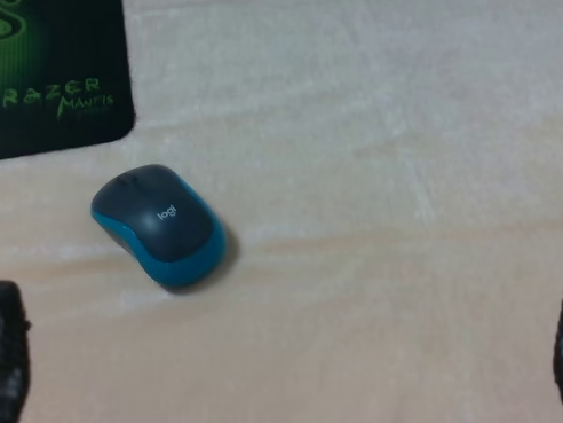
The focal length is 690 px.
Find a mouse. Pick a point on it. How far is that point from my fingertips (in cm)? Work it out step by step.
Where the fingertips would meet: pixel (290, 329), depth ≈ 12.0 cm
Mouse: pixel (148, 208), depth ≈ 40.2 cm
Forward = object depth − fingertip depth = 40.2 − 12.0 = 28.2 cm
Right of the fingertips ≈ -7.2 cm
Down from the fingertips ≈ 0.2 cm
Straight-line distance = √(forward² + right² + down²) = √(28.2² + (-7.2)² + 0.2²) = 29.1 cm
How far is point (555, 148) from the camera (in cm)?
47.1
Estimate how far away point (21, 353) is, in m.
0.117
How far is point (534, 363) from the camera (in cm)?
36.7
